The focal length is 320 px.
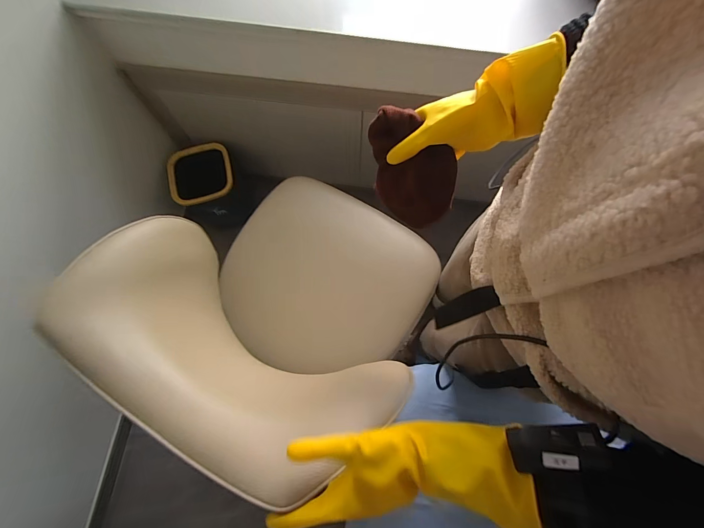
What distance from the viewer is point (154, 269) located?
0.530m

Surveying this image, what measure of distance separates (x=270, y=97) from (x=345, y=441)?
0.960 m

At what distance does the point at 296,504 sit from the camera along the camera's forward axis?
0.337m

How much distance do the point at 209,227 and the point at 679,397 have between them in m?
1.332

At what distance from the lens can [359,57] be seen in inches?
30.88

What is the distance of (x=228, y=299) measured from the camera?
2.249 ft

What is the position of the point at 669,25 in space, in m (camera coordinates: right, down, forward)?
(0.151, -0.113, 0.154)

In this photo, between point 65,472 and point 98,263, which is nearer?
point 98,263

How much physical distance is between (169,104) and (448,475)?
1.198m

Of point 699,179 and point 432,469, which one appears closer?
point 699,179

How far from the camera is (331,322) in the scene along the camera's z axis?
0.679 meters

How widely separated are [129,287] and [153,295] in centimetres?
3.6

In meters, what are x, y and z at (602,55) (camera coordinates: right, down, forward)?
(0.136, -0.113, 0.175)

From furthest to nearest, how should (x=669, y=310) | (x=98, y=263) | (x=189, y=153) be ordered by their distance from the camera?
(x=189, y=153)
(x=98, y=263)
(x=669, y=310)

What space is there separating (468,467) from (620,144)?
0.904 feet

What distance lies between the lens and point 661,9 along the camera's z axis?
0.506 ft

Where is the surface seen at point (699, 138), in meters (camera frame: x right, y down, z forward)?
(0.130, -0.047, 0.121)

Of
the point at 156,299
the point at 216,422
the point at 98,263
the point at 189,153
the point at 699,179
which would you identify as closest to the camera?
the point at 699,179

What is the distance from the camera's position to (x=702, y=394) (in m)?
0.139

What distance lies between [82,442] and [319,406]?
144.1cm

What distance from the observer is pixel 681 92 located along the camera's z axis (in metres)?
0.139

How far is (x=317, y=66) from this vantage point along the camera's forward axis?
2.750 ft

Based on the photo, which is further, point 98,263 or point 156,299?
point 156,299
